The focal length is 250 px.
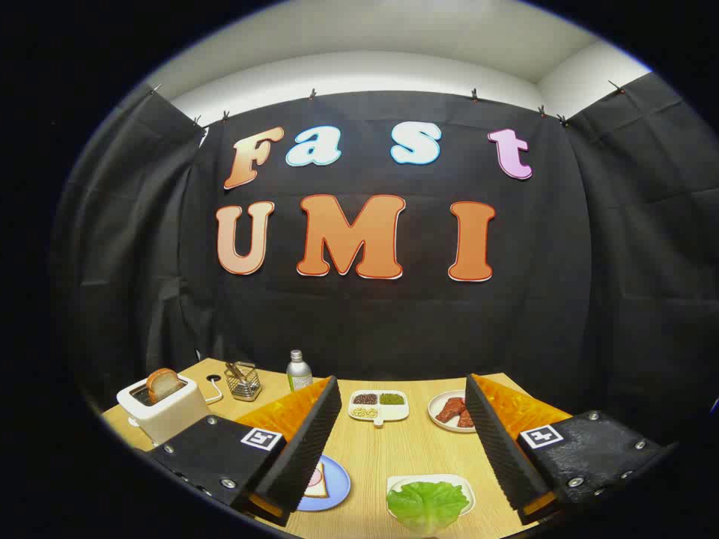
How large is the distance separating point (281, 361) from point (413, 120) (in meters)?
1.20

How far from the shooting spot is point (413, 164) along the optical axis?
773 millimetres

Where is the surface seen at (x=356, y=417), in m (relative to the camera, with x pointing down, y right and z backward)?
(0.411, -0.025, -0.499)

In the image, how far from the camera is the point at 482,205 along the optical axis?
2.402 feet

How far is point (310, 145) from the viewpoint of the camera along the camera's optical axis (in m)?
0.85

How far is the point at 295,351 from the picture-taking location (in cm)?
54.5

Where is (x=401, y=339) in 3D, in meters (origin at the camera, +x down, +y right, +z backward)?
(0.268, 0.133, -0.781)

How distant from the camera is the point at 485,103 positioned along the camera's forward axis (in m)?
0.72

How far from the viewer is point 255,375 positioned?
2.094 feet

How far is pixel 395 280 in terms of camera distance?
2.570 feet

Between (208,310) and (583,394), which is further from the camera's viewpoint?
(208,310)

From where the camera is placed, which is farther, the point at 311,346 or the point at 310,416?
the point at 311,346

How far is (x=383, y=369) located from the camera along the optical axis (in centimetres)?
78.9

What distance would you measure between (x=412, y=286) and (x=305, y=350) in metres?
0.47

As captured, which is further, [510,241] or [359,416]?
[510,241]

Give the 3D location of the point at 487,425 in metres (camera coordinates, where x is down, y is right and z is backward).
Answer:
(0.082, 0.054, -0.078)

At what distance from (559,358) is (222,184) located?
163.5cm

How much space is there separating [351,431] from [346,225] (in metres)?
0.69

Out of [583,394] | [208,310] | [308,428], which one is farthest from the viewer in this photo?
[208,310]

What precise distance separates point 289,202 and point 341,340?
0.59 m

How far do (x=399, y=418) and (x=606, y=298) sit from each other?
828 millimetres

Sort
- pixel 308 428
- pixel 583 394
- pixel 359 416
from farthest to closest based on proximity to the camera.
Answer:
1. pixel 583 394
2. pixel 359 416
3. pixel 308 428

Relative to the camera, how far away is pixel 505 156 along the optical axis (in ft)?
2.36
